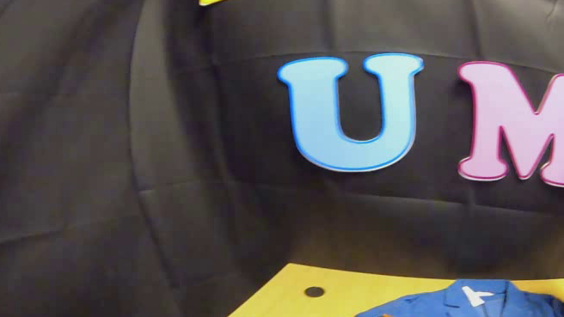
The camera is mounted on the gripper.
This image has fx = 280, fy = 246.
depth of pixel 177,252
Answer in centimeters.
around 71.5cm
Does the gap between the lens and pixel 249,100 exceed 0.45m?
yes
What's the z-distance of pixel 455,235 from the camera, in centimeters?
around 53.3cm
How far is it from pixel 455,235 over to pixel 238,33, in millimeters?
around 810mm
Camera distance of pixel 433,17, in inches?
around 18.9in
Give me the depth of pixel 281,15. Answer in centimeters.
around 62.6cm
